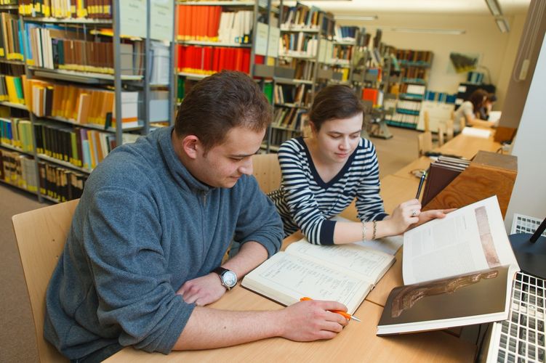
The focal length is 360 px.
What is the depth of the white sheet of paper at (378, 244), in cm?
130.0
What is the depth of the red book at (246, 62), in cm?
377.7
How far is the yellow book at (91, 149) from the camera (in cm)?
287.5
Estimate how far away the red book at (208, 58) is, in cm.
389.1
